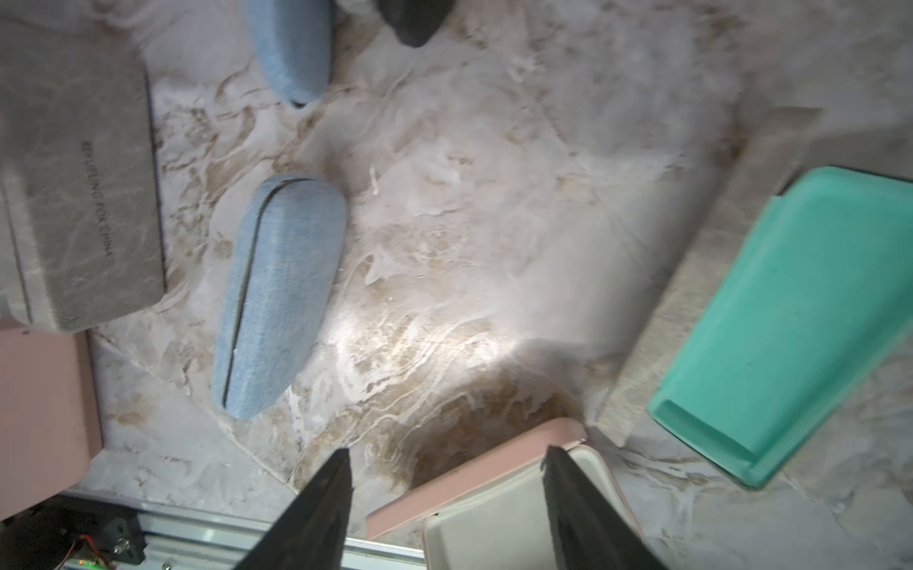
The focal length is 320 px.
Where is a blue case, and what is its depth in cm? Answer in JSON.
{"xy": [286, 252], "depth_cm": 17.0}
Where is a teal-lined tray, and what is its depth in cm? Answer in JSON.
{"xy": [810, 311], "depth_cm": 17.5}
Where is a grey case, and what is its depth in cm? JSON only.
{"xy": [81, 240], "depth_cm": 19.2}
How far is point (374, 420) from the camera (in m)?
0.264
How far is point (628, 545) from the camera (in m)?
0.061
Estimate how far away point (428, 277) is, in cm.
22.3
